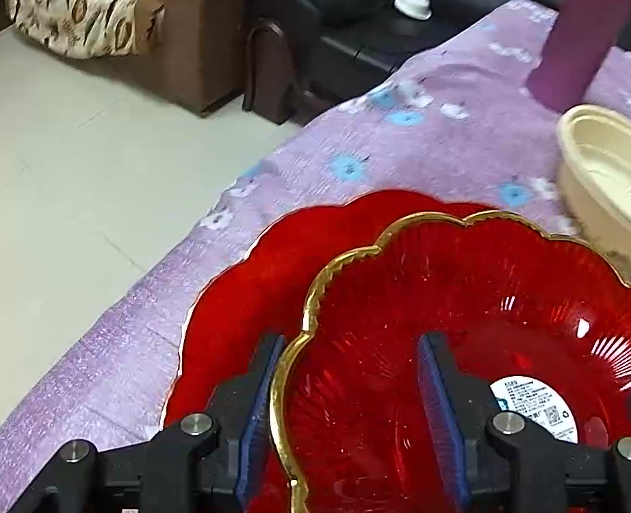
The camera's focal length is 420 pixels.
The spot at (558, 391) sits 13.7 centimetres from the camera.
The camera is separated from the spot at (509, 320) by 15.7 centimetres.
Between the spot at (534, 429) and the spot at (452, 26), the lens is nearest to the spot at (534, 429).
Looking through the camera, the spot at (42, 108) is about 141.4 centimetres away.
